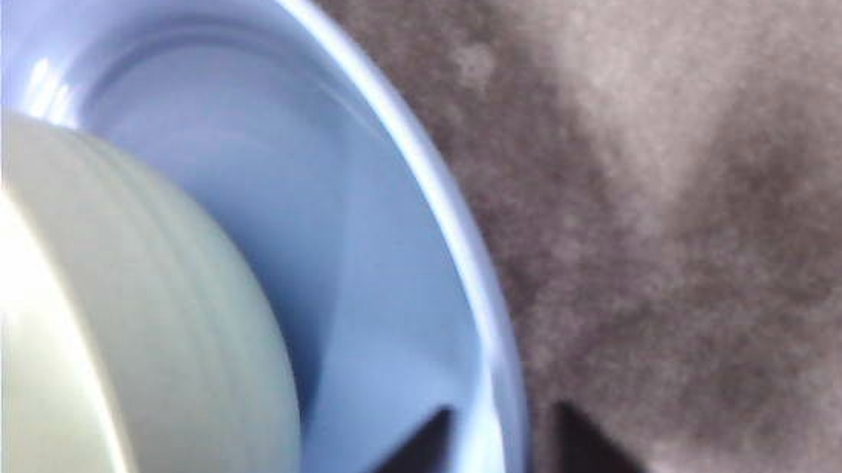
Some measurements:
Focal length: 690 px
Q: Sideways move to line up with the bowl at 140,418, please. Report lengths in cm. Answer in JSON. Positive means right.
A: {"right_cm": -5.4}
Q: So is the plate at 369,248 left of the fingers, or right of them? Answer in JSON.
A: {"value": "left"}
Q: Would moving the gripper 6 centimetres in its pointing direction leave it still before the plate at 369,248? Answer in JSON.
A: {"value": false}
